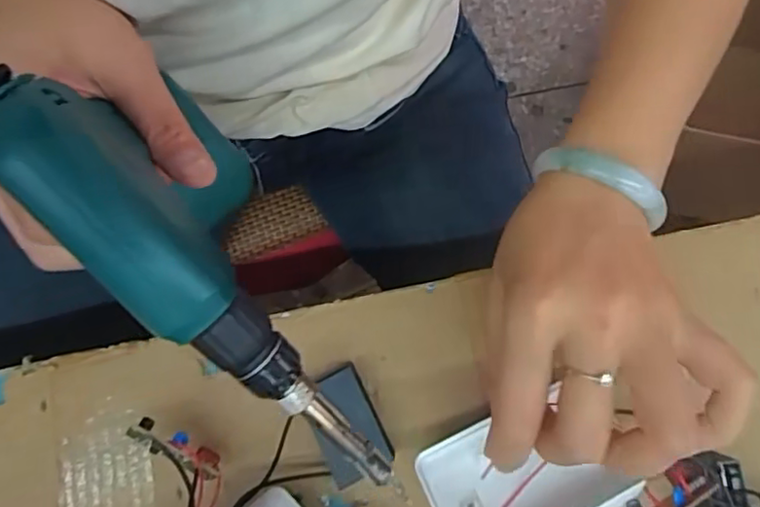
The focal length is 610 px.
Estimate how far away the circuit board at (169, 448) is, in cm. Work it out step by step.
Edge pixels: (128, 428), (219, 473)
Physical size ≈ 4.6 cm
Size in pixels = √((219 − 128)² + (473 − 428)²) = 102 px
Depth = focal length × physical size ÷ size in pixels = 610 × 4.6 ÷ 102 = 27.5 cm
